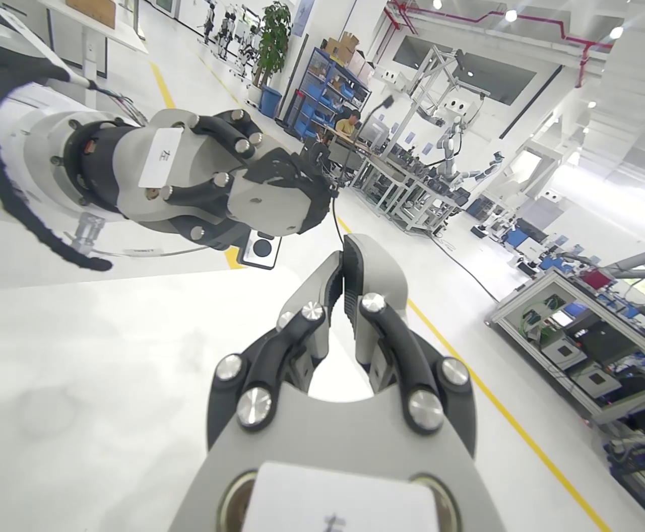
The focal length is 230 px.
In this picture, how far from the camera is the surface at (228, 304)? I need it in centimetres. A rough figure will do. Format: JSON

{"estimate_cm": 47}

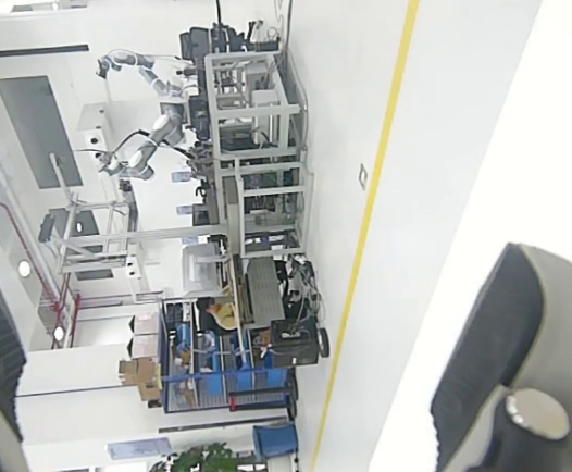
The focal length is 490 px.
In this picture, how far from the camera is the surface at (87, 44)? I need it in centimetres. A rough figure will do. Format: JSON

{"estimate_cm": 587}

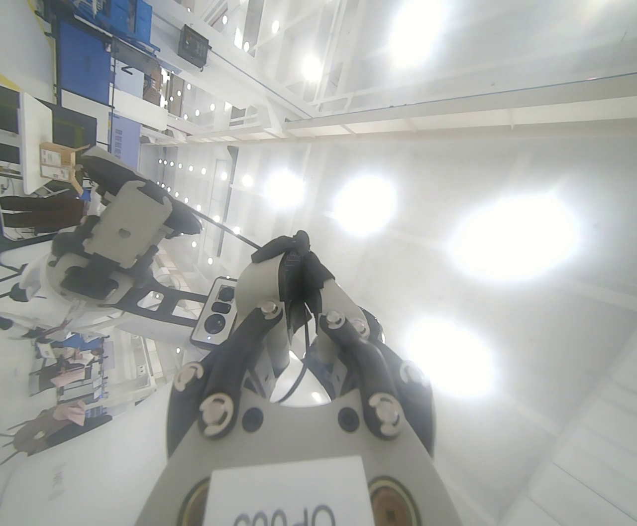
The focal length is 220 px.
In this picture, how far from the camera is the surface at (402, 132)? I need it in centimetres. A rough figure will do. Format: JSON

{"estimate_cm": 386}

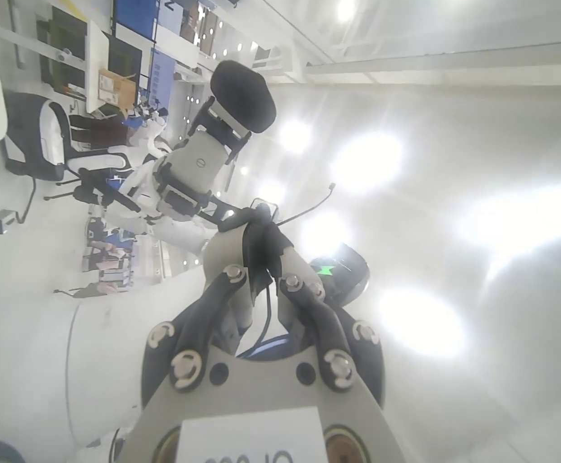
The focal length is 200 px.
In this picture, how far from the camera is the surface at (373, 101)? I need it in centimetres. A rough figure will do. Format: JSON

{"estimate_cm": 394}

